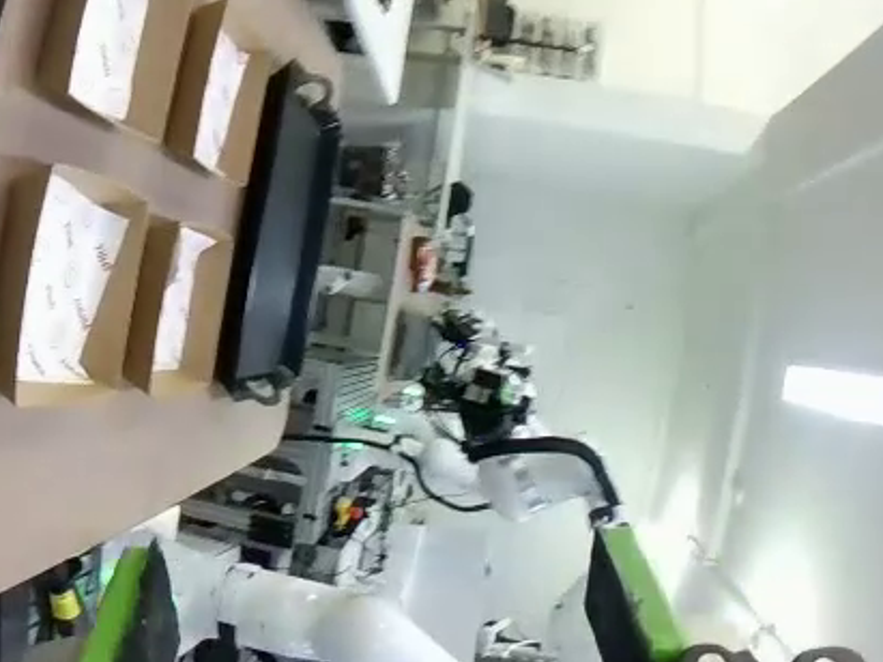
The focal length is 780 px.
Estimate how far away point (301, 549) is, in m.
2.520
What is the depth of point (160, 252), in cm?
61.1
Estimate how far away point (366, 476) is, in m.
2.628
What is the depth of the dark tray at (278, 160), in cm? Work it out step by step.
True size ≈ 40.5 cm
Edge pixels: (252, 398), (307, 76)
Size in pixels = √((307 − 252)² + (398 − 76)²) = 327 px
Depth = focal length × true size ÷ size in pixels = 780 × 40.5 ÷ 327 = 96.6 cm
